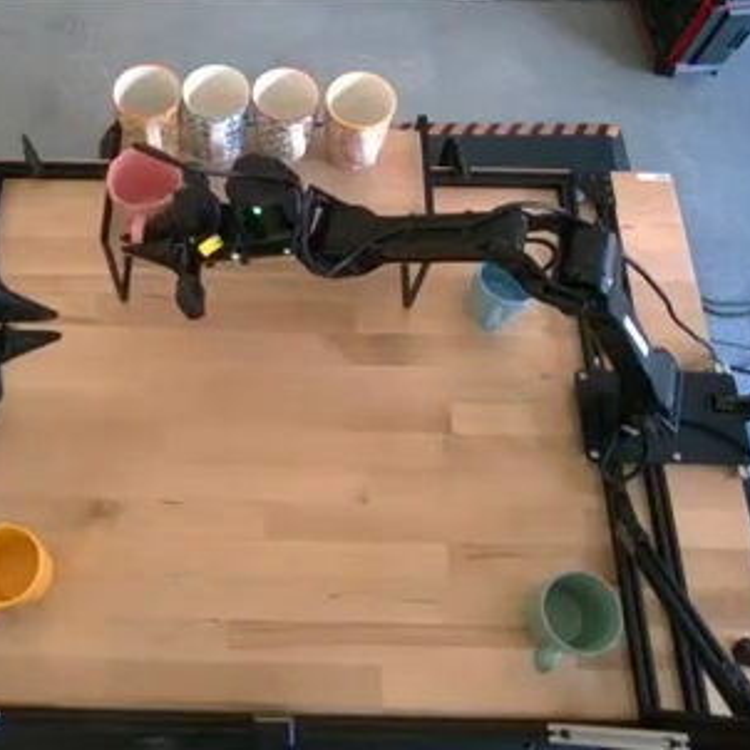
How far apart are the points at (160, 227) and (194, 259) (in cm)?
5.9
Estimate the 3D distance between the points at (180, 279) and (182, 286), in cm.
1.0
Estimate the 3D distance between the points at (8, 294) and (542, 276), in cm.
50.6
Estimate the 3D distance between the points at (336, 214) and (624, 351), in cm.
34.2
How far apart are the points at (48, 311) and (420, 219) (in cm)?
38.5
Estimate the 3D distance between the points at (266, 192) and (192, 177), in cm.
14.4
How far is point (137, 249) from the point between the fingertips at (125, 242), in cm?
2.5
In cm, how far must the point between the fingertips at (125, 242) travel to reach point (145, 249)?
3.6
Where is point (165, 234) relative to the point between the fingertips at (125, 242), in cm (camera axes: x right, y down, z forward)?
4.7, -0.9, -0.1
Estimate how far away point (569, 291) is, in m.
0.738
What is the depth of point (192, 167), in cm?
91.6
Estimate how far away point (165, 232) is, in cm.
92.1
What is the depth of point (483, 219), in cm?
76.5
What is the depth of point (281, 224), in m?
0.836
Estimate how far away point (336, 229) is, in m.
0.845
